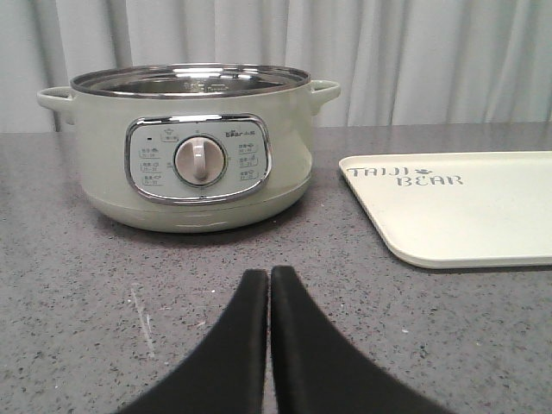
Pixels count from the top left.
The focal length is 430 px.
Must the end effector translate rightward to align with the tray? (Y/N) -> Y
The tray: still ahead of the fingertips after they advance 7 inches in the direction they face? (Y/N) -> Y
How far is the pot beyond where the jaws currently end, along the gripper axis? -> approximately 9.0 inches
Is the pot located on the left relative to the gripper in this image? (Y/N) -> Y
